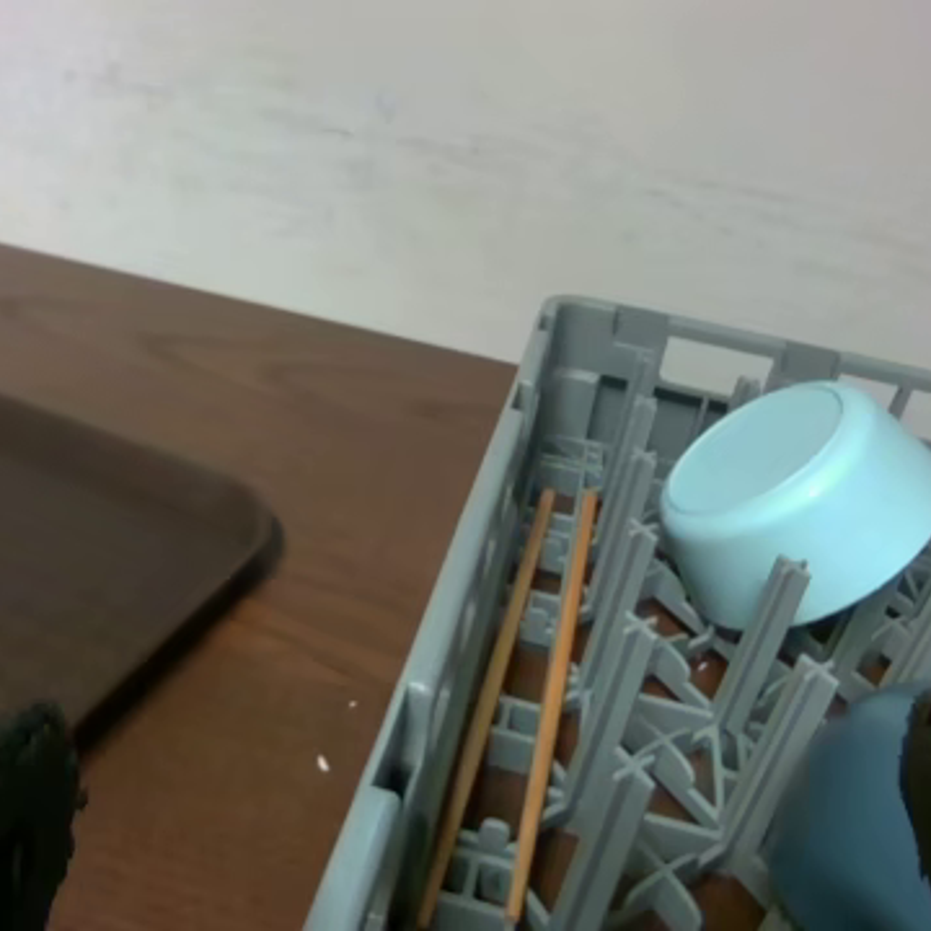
Considering only the image's vertical axis, the way the chopsticks seen at (x=552, y=696) lies from the bowl seen at (x=805, y=500) is down.
To reach the bowl seen at (x=805, y=500), the chopsticks seen at (x=552, y=696) would have to move horizontally in the image, toward the right.
